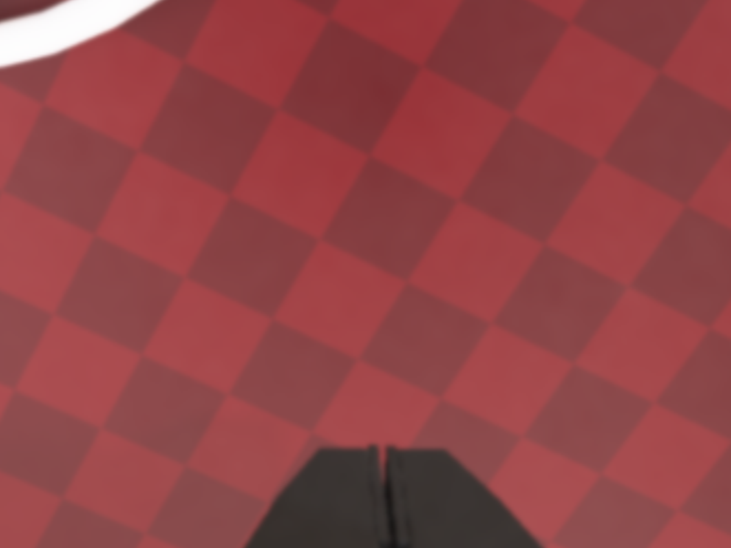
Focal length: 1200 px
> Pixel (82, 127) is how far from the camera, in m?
0.156m
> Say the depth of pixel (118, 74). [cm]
15.3cm
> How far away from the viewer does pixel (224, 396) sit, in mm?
175mm
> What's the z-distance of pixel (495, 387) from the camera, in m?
0.177m
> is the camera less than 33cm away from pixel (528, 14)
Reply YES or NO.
YES
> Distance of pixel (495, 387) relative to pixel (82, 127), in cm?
7.0cm
